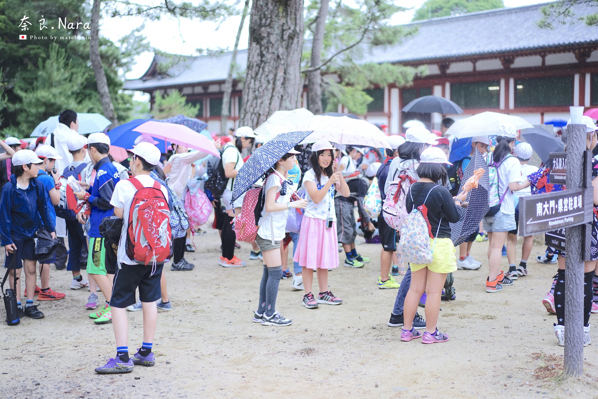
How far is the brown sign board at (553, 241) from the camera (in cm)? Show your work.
Edge pixels: (544, 241), (590, 241)
Physical span ~ 29.7 cm
Span in the image = 590 - 544 = 46 px
Focal length ~ 520 px
Distance from the camera = focal length * physical span / span in the image = 520 * 29.7 / 46 = 335.7 cm
